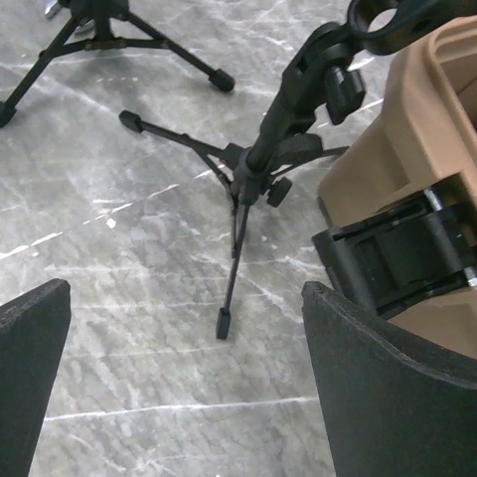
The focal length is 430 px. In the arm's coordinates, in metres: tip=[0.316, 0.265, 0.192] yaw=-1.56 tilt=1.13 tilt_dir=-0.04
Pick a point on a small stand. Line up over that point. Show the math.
Small stand: at (103, 39)
Where the gripper would land: (167, 321)
Gap right in the image ≈ -0.057 m
Gap up in the image ≈ 0.223 m
Image right, in the arm's axes = (cos(yaw), sin(yaw)) = (cos(-1.56), sin(-1.56)) = (0.011, -1.000)
Image up, in the arm's axes = (-sin(yaw), cos(yaw)) = (1.000, 0.011)
Move = gap right · image right + gap up · image up = -0.057 · (0.011, -1.000) + 0.223 · (1.000, 0.011) = (0.222, 0.059) m
Goal = tip + move = (0.316, 0.265) + (0.222, 0.059) = (0.538, 0.324) m
Distance to move = √(0.222² + 0.059²) = 0.230 m
Lined up to begin with (within 0.02 m)? 0.230 ≥ 0.02, so no
